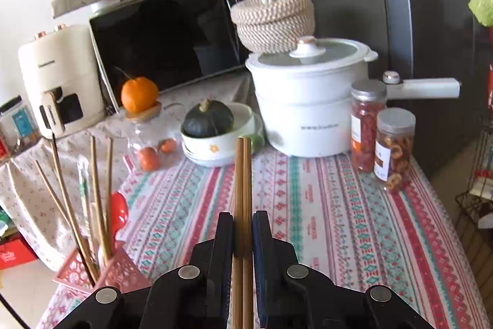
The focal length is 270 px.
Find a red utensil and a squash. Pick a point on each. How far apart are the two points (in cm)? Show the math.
Red utensil: pixel (118, 206), depth ~ 24.6 cm
Squash: pixel (210, 118), depth ~ 51.2 cm
Offset across the image ~ 13.2 cm
Depth offset = 51.2 - 24.6 = 26.6 cm
Total distance = sqrt(offset across the image**2 + depth offset**2) = sqrt(13.2**2 + 26.6**2) = 29.7 cm
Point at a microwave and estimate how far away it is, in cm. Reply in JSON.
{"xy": [174, 36], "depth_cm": 61.2}
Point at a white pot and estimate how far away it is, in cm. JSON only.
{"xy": [303, 87], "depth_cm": 40.9}
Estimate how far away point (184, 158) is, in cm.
59.2
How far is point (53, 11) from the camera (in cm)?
41.0
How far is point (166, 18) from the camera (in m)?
0.580
